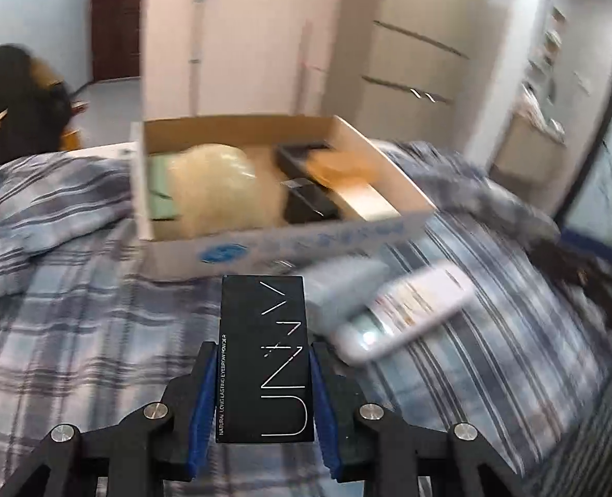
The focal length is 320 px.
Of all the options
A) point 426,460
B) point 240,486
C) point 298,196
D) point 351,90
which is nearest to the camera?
point 426,460

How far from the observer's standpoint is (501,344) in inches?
8.60

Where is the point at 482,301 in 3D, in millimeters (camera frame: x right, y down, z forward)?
(160, 44, 252)

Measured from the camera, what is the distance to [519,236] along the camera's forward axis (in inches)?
13.22

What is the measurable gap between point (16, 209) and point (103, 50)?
167.29 inches

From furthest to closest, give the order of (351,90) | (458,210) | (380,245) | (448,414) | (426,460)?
(351,90), (458,210), (380,245), (448,414), (426,460)

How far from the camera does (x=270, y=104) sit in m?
1.571

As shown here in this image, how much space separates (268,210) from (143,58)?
1503 mm

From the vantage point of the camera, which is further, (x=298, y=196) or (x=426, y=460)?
(x=298, y=196)

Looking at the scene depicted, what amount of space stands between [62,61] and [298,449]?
151.00 inches

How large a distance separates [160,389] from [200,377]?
0.247ft

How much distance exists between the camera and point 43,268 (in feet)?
0.574

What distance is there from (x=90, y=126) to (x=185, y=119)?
249.4cm

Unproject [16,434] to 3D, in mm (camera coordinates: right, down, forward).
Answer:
(-147, 96, 91)

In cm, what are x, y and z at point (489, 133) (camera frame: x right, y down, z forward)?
(106.4, -66.0, 152.0)

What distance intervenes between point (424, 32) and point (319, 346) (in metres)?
1.391

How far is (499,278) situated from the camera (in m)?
0.286

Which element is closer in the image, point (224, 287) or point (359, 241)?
point (224, 287)

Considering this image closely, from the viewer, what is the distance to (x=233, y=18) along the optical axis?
121.2cm

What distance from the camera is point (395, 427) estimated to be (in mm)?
69

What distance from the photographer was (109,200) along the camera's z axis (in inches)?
9.31

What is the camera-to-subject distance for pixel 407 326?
0.631 ft
